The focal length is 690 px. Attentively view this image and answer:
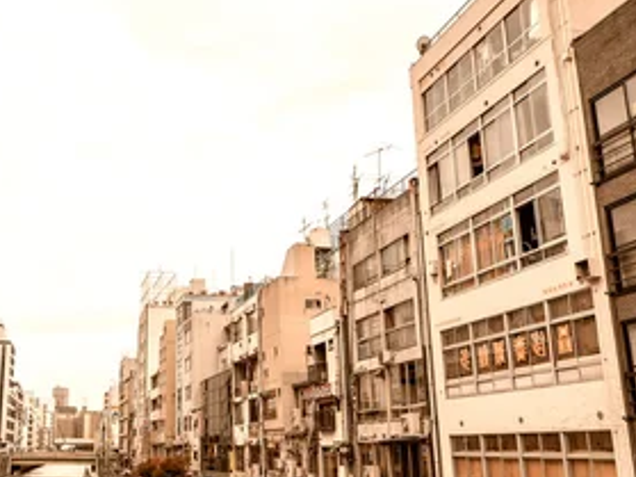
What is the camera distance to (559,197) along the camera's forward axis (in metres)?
21.3

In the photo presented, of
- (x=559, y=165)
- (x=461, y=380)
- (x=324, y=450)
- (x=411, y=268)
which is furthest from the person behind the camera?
(x=324, y=450)

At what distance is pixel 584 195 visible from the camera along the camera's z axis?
66.4 ft

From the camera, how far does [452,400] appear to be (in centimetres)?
2552

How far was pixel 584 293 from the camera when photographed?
2012cm

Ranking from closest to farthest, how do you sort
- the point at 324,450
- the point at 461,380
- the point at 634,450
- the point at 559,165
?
1. the point at 634,450
2. the point at 559,165
3. the point at 461,380
4. the point at 324,450

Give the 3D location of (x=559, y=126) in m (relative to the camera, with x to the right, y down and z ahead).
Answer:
(6.72, -3.08, 21.36)

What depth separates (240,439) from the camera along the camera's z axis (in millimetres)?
56447

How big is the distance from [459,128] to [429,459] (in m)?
12.7

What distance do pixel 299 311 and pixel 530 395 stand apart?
31979 mm

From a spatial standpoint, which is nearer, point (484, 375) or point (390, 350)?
point (484, 375)

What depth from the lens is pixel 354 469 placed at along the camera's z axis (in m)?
33.6

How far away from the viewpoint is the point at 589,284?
19.8 meters

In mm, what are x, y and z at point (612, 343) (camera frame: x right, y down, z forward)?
(7415, 2780, 18924)

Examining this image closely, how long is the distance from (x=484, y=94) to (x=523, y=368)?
9353 mm

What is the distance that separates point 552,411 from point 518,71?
1049 centimetres

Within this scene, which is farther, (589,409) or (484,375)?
(484,375)

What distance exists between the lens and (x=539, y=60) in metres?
22.4

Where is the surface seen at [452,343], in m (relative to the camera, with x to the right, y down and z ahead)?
(4.79, 3.92, 26.04)

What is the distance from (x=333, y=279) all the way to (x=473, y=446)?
1217 inches

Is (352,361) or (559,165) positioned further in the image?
(352,361)

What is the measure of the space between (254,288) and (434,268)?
3758 centimetres

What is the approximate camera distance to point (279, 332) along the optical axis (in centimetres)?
5169
